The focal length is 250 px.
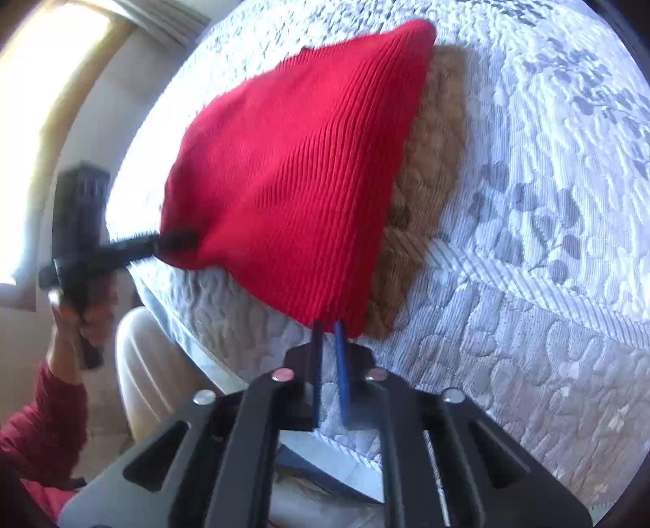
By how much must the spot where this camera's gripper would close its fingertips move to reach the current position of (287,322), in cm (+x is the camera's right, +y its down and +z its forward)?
(-3.0, 0.5, 5.5)

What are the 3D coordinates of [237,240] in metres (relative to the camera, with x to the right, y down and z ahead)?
(-0.066, -0.020, 0.176)

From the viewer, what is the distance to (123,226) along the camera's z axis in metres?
0.386

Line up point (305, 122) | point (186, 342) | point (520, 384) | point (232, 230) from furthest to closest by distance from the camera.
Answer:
1. point (186, 342)
2. point (232, 230)
3. point (305, 122)
4. point (520, 384)

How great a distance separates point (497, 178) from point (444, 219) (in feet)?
0.161

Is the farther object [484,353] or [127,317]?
[127,317]

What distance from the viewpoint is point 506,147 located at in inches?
4.89

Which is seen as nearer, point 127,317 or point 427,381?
point 427,381

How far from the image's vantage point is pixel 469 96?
0.459 feet

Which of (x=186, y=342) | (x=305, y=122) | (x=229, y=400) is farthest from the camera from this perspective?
(x=186, y=342)

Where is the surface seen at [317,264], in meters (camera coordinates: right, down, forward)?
(-0.005, -0.002, 0.141)

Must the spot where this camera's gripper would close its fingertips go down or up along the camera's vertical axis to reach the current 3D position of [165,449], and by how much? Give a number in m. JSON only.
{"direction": "down", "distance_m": 0.019}

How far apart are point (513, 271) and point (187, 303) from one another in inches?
11.65

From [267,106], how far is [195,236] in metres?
0.139

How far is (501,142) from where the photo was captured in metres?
0.126

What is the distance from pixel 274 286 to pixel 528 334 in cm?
16.2

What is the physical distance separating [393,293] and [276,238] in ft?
0.267

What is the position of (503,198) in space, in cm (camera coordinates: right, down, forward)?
(11.2, -4.4, 12.3)

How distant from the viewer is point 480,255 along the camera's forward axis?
12.6 centimetres

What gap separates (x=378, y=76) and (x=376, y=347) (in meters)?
0.177

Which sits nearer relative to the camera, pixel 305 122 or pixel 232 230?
pixel 305 122

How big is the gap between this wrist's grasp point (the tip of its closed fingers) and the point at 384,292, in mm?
47

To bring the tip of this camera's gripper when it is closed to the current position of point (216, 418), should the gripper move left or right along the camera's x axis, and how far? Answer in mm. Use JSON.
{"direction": "left", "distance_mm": 36}

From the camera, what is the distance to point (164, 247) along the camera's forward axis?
186mm

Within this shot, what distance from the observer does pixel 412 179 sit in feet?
0.502

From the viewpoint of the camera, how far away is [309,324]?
0.144 metres

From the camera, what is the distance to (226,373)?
21.8 centimetres
